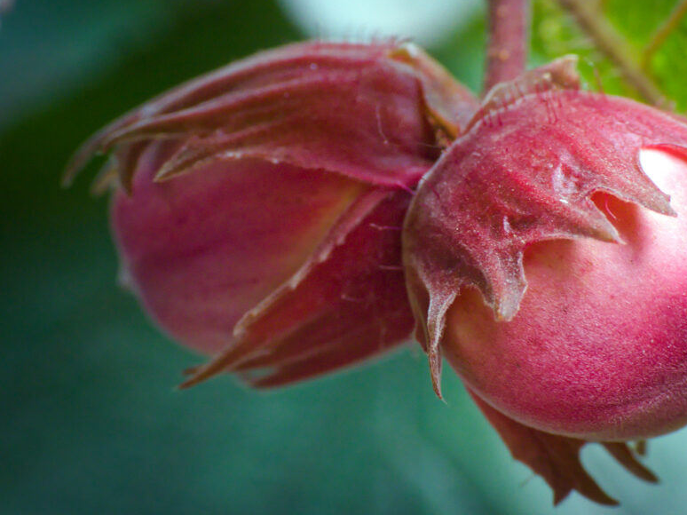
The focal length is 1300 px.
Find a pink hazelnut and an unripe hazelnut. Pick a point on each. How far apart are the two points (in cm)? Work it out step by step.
Pink hazelnut: pixel (278, 203), depth ≈ 6.8 cm
Unripe hazelnut: pixel (593, 269), depth ≈ 5.8 cm
Difference across the image ≈ 1.6 cm
Depth difference = 6.8 - 5.8 = 1.0 cm
Distance = √(difference across the image² + depth difference²) = √(1.6² + 1.0²) = 1.9 cm
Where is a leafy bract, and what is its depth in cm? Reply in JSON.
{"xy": [540, 186], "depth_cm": 6.0}
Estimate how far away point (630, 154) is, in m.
0.06
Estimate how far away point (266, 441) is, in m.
0.11
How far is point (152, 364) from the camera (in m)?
0.11
